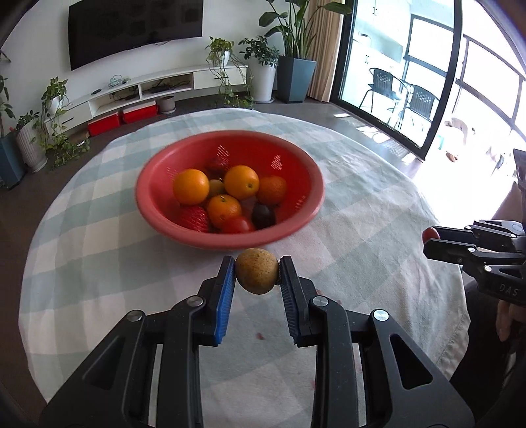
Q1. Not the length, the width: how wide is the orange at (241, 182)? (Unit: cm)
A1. 3.9 centimeters.

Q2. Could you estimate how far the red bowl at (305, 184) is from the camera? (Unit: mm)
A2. 212 millimeters.

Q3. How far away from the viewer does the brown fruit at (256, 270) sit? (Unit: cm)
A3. 10.8 centimeters.

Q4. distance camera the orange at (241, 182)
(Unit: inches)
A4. 8.2 inches.

